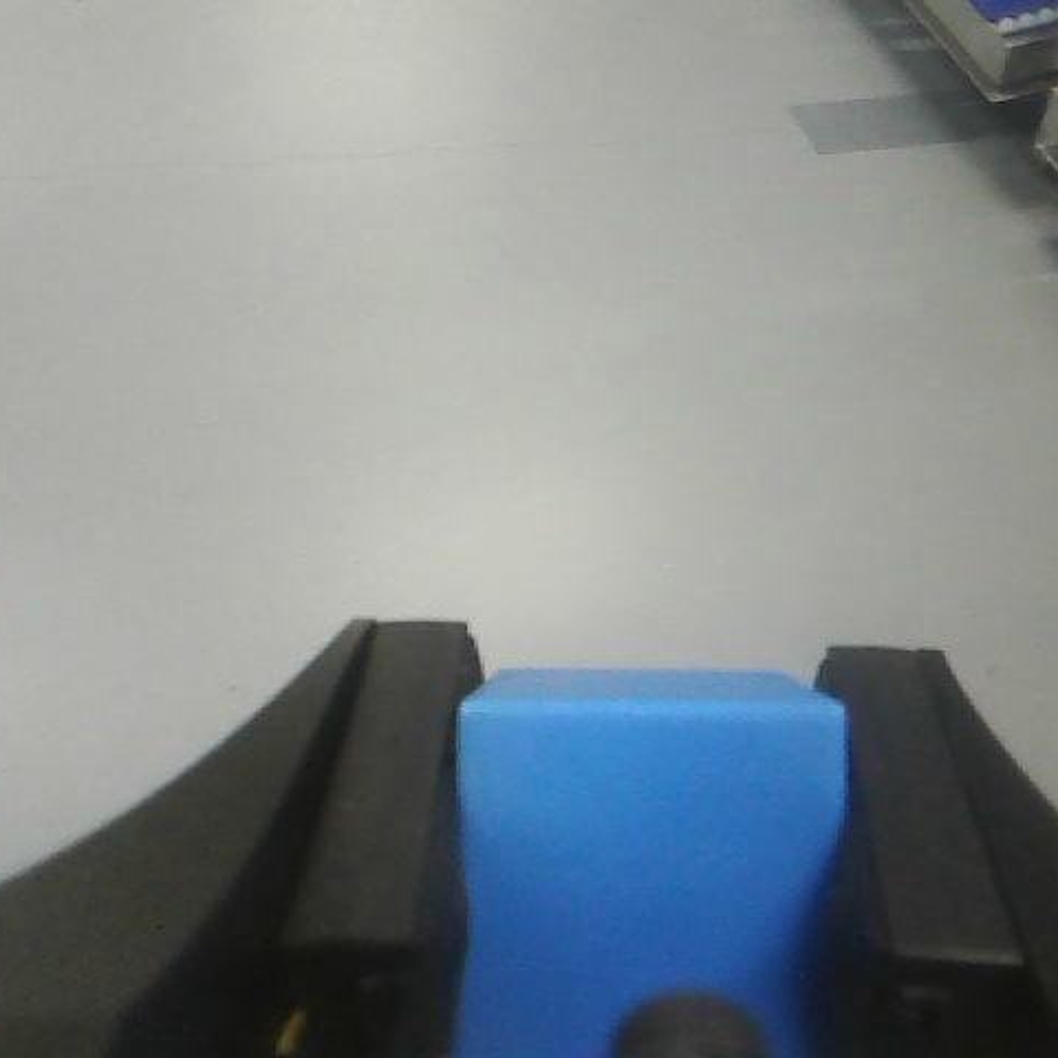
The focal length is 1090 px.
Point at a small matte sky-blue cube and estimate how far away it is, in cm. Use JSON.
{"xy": [655, 847], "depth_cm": 9.9}
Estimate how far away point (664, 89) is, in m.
1.80
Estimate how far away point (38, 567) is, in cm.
128.5
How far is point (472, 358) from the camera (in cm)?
143.0
